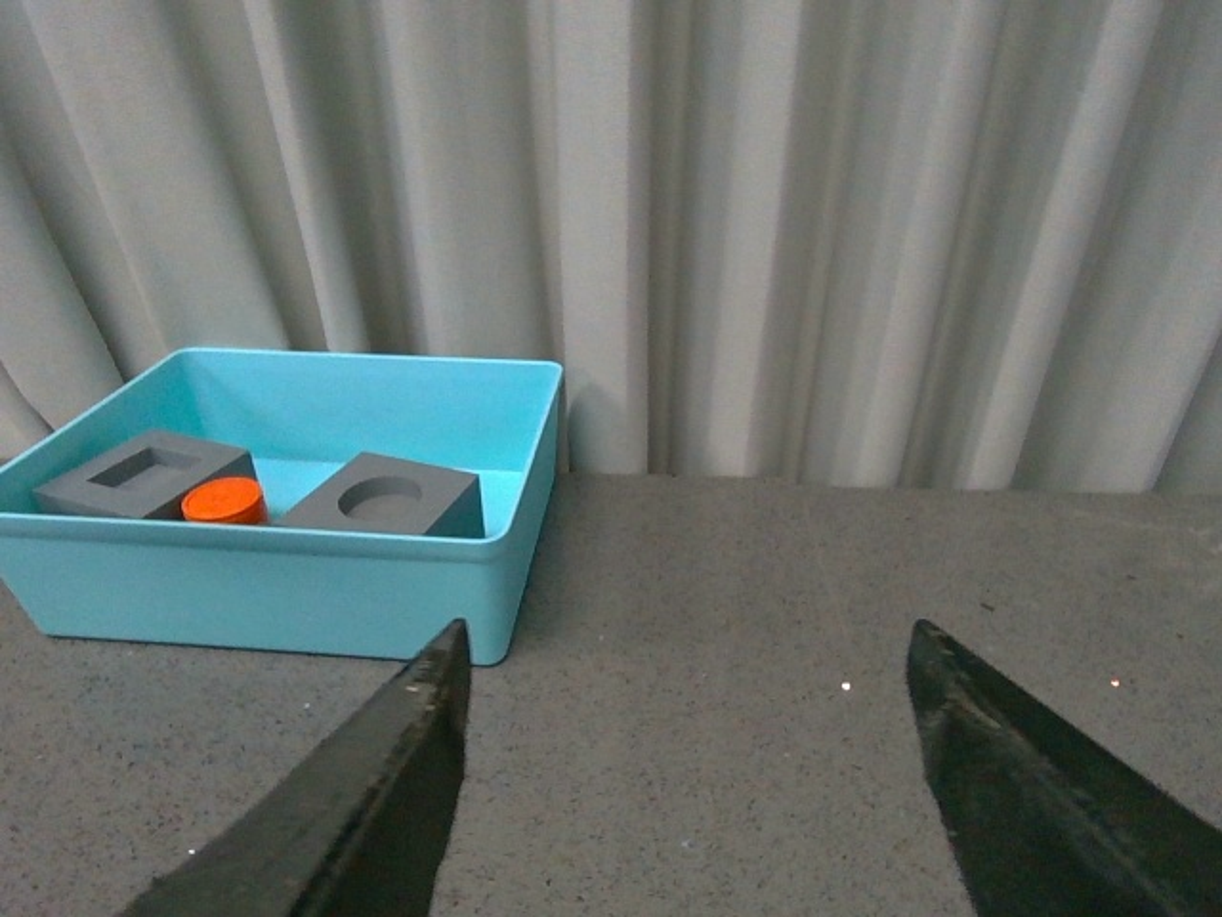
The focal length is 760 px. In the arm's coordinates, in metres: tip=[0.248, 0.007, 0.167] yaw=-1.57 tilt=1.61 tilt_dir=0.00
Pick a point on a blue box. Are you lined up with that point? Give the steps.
Blue box: at (249, 587)
Going straight down, the gripper lands: below the image
Error right in the image ~ -0.218 m
Error up in the image ~ 0.269 m
Image right, in the arm's axes = (cos(yaw), sin(yaw)) = (cos(-1.57), sin(-1.57)) = (0.001, -1.000)
Image up, in the arm's axes = (-sin(yaw), cos(yaw)) = (1.000, 0.001)
Move = error right * image right + error up * image up = -0.218 * (0.001, -1.000) + 0.269 * (1.000, 0.001) = (0.269, 0.218) m
Target = tip + move = (0.248, 0.007) + (0.269, 0.218) = (0.517, 0.225) m
Length of the move = sqrt(0.269**2 + 0.218**2) = 0.346 m
Lined up (within 0.02 m)? 0.346 >= 0.02, so no
